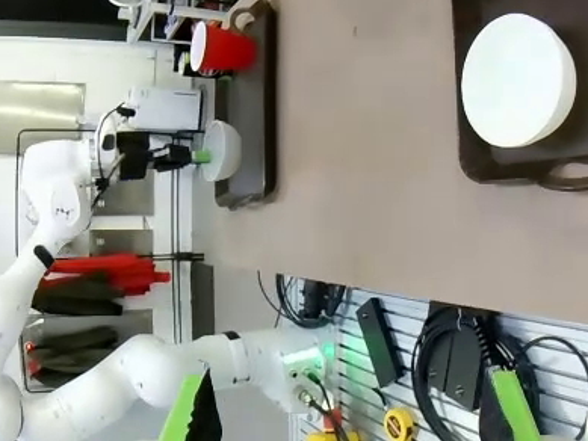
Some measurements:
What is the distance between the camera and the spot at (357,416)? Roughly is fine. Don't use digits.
one hundred centimetres
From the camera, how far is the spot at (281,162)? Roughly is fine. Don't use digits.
ninety-five centimetres
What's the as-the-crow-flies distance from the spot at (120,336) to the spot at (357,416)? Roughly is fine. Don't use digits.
three hundred fifty-one centimetres
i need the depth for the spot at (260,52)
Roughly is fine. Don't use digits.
one hundred three centimetres
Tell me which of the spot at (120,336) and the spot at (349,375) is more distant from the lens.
the spot at (120,336)
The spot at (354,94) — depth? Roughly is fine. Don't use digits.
seventy-four centimetres
